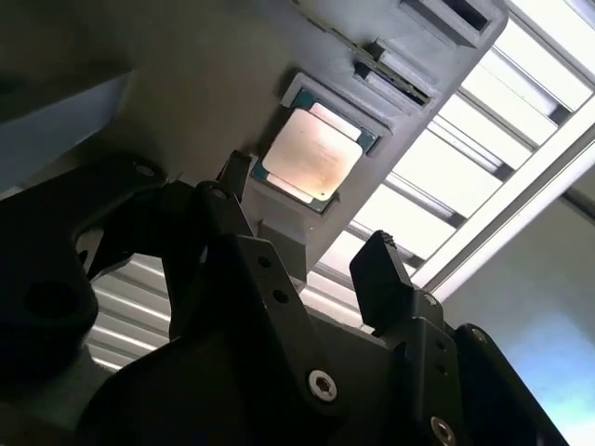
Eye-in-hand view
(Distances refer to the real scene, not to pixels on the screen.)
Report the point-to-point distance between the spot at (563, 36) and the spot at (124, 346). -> 0.354 metres
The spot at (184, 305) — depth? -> 0.094 metres
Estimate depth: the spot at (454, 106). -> 0.199 metres
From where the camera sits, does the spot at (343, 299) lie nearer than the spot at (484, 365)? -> no
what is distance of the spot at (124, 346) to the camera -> 0.296 metres
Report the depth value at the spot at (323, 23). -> 0.170 metres
